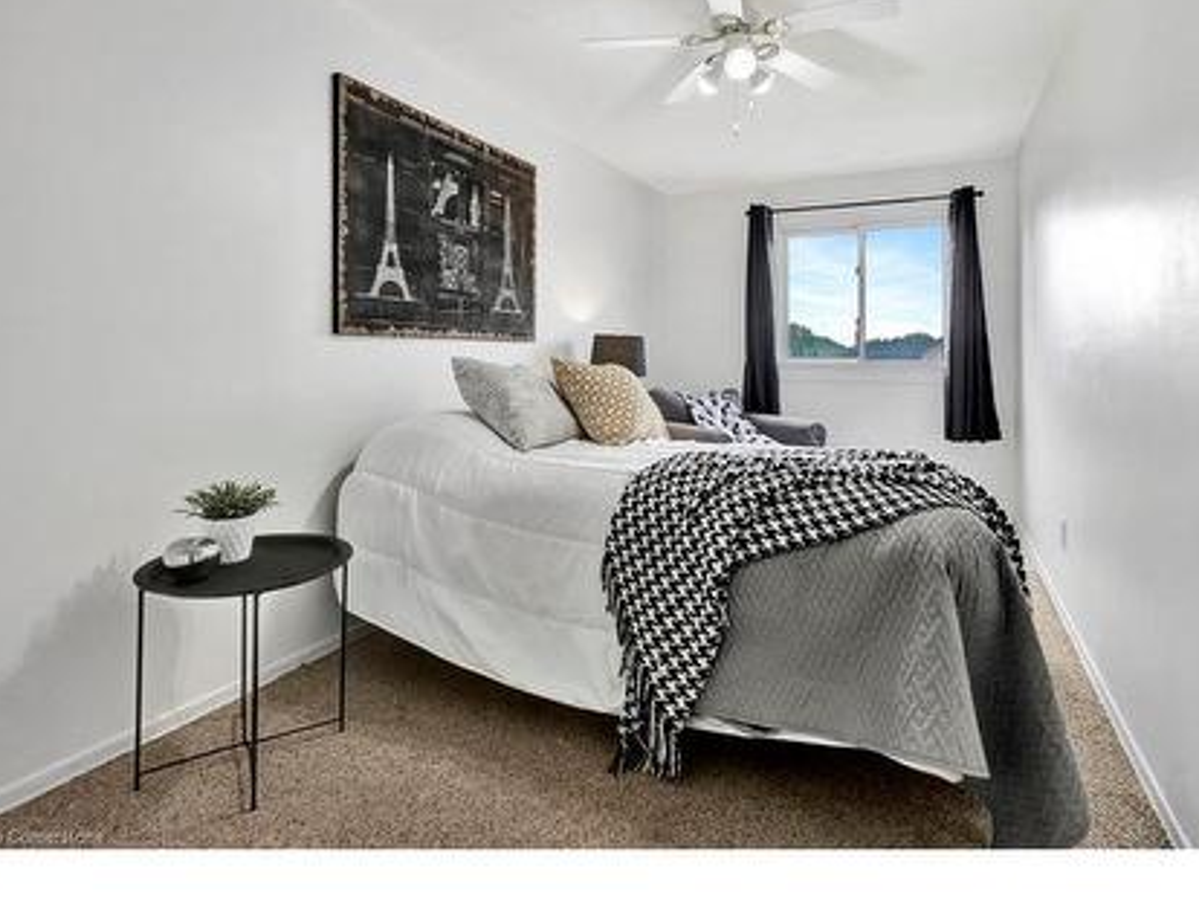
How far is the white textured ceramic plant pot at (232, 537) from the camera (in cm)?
162.1
